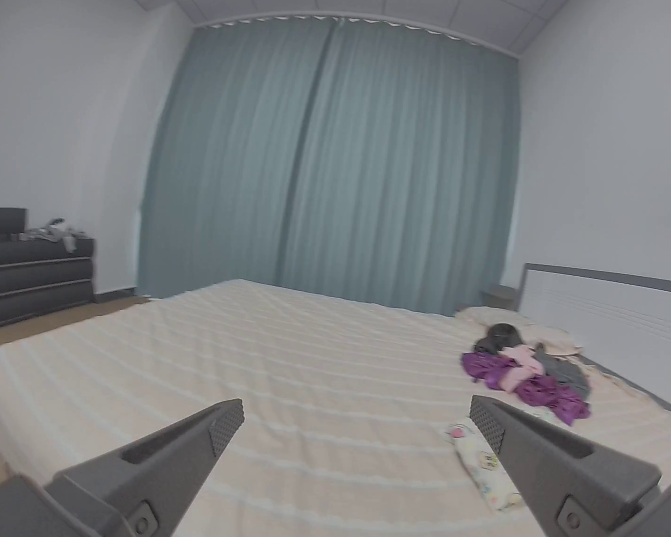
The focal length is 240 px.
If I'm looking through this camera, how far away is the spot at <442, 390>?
21.7 inches

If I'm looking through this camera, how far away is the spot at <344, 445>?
13.5 inches

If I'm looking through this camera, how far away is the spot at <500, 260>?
68.7 inches

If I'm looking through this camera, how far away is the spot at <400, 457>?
12.6 inches

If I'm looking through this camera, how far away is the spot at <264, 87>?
69.9 inches

